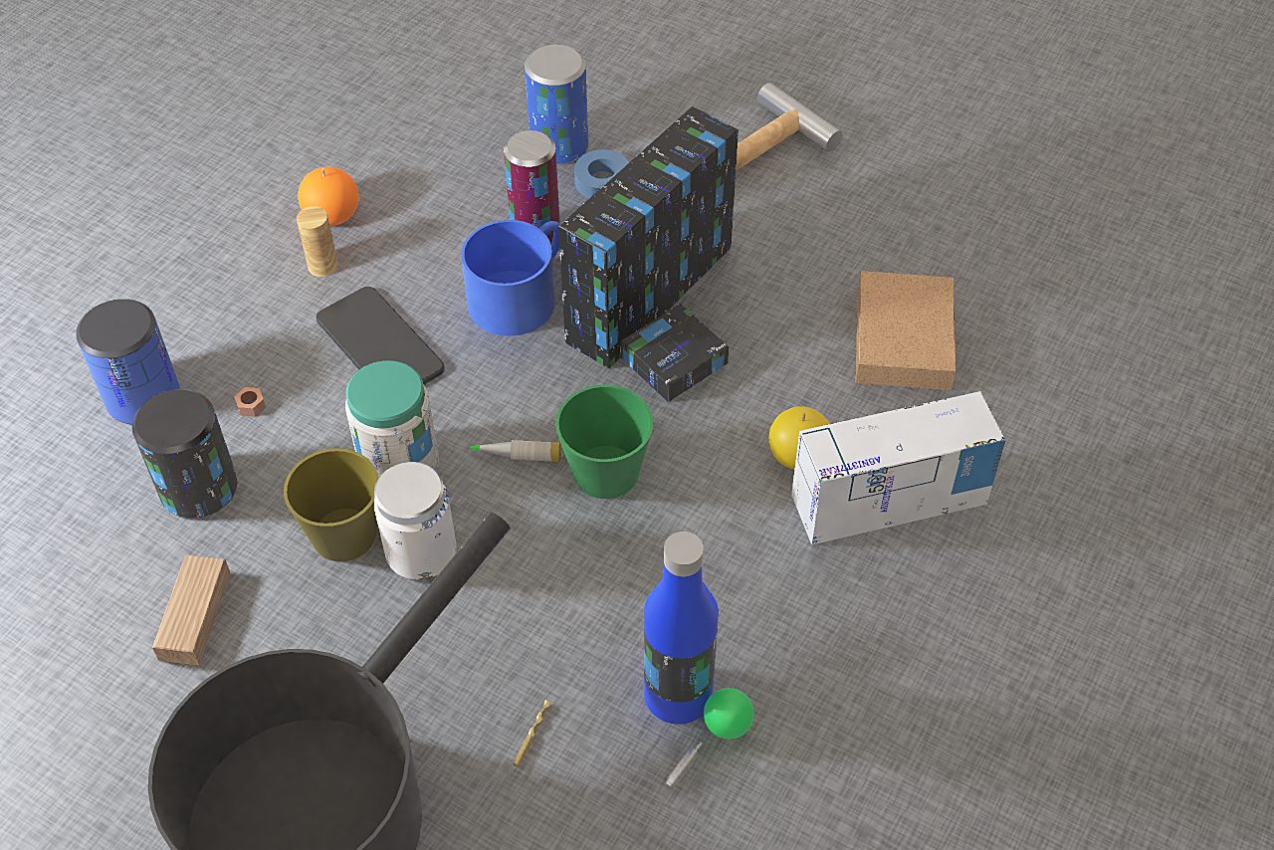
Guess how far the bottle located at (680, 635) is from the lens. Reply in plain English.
From the viewpoint of this photo, the bottle located at (680, 635) is 1.27 meters away.
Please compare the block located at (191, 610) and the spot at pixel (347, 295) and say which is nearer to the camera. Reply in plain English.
When the block located at (191, 610) and the spot at pixel (347, 295) are compared by distance to the camera, the closer is the block located at (191, 610).
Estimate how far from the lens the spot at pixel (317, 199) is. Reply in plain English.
The spot at pixel (317, 199) appears at a camera distance of 1.71 meters.
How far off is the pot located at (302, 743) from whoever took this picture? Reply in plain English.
The depth of the pot located at (302, 743) is 1.37 meters.
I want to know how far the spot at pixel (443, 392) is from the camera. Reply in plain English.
The spot at pixel (443, 392) has a depth from the camera of 1.61 meters.
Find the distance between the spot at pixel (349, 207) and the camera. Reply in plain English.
The spot at pixel (349, 207) is at a depth of 1.72 meters.
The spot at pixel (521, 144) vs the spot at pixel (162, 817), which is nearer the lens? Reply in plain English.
Measured from the camera, the closer of the spot at pixel (521, 144) and the spot at pixel (162, 817) is the spot at pixel (162, 817).
